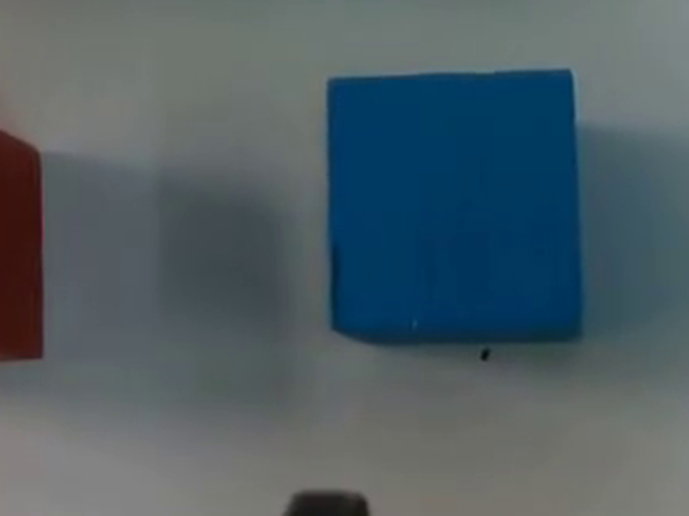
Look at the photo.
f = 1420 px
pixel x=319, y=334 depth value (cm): 32.9
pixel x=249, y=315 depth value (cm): 33.2
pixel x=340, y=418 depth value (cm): 32.6
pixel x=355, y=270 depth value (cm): 27.8
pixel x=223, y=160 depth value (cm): 33.8
